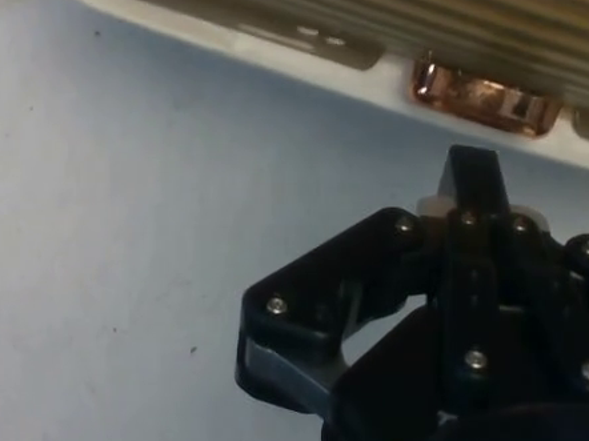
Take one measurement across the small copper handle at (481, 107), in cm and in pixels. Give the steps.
Actual size ~ 1.3 cm
Edges: (477, 123), (490, 80)
Size in pixels = sqrt((490 - 477)**2 + (123 - 80)**2) = 45 px
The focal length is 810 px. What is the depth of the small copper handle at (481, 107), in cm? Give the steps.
Distance from the camera = focal length * actual size / size in pixels = 810 * 1.3 / 45 = 23.4 cm
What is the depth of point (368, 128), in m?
0.38
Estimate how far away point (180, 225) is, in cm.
39.0
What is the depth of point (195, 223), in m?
0.39
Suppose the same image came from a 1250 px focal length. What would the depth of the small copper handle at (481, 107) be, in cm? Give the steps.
Distance from the camera = focal length * actual size / size in pixels = 1250 * 1.3 / 45 = 36.1 cm
